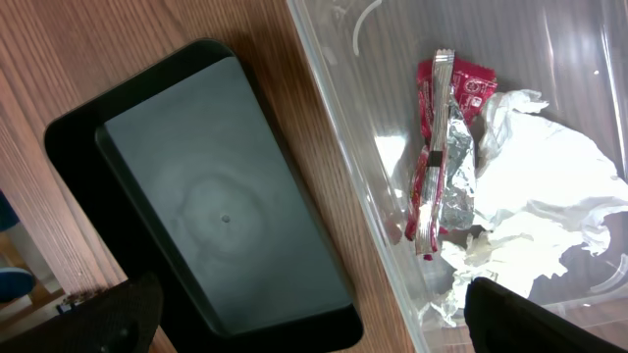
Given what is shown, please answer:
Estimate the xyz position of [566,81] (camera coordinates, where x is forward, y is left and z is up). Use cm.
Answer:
(22.1, -17.6, 6.7)

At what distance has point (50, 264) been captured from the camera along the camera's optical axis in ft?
1.170

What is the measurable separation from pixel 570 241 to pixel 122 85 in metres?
0.333

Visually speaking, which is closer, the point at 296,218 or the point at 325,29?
the point at 325,29

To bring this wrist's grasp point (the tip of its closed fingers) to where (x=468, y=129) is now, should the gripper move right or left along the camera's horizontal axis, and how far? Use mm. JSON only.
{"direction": "right", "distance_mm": 96}

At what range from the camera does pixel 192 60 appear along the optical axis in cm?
23.7

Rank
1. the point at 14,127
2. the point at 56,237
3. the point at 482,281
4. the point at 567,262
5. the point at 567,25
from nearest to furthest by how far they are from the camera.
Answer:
the point at 482,281 → the point at 567,25 → the point at 567,262 → the point at 14,127 → the point at 56,237

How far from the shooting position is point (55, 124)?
24.3cm

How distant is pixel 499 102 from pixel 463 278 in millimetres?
143

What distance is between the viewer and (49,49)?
275 millimetres

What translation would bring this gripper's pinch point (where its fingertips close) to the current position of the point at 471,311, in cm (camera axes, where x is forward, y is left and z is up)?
(-0.2, -4.7, -0.6)

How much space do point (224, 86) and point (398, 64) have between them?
0.139 meters

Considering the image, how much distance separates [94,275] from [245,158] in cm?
23.4

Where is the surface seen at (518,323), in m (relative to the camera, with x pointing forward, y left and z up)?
(0.072, -0.046, -0.033)

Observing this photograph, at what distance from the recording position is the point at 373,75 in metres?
0.240

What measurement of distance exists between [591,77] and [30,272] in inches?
65.35

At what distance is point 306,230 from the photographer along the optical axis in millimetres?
290

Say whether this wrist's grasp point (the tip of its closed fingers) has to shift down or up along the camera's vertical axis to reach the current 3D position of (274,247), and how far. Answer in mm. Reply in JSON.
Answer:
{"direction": "down", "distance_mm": 32}

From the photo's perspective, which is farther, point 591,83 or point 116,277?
point 116,277

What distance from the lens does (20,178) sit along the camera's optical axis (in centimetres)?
32.4

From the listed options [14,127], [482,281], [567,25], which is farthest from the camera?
[14,127]

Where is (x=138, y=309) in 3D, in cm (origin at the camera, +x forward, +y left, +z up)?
(8.3, 4.6, -3.5)

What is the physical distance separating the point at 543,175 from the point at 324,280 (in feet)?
0.650

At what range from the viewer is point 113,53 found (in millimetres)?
266

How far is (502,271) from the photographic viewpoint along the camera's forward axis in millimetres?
244

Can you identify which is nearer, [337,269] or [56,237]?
[337,269]

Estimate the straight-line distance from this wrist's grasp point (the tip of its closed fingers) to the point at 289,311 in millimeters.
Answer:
247
